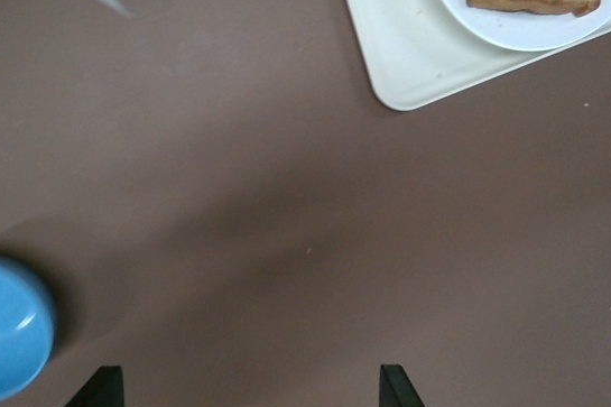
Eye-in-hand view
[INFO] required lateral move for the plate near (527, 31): Right.
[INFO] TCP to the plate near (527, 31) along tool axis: 27 centimeters.
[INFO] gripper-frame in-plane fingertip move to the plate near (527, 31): Right 25 centimeters, up 21 centimeters.
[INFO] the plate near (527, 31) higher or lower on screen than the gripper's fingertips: Higher.
